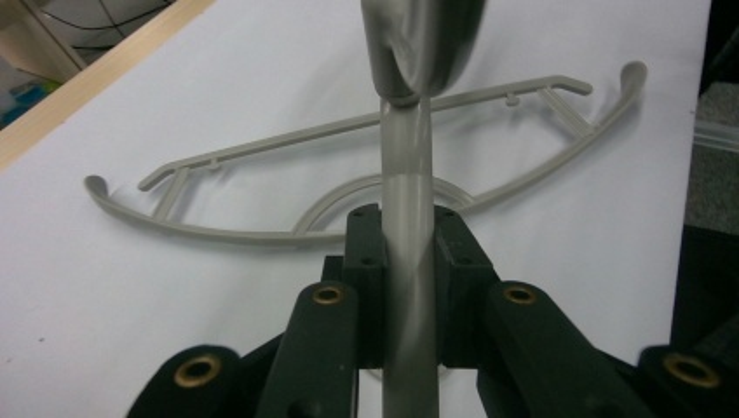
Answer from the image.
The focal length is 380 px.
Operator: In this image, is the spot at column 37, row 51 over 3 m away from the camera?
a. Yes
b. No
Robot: b.
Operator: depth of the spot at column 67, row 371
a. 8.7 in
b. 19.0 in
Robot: a.
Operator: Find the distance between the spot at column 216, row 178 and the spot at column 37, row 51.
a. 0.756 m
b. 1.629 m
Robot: b.
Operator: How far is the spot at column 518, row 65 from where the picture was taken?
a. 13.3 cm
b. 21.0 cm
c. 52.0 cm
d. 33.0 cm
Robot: d.
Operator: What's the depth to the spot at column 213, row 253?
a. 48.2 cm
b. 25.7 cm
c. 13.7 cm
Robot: b.
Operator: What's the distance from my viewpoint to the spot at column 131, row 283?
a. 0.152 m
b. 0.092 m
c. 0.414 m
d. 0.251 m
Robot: d.
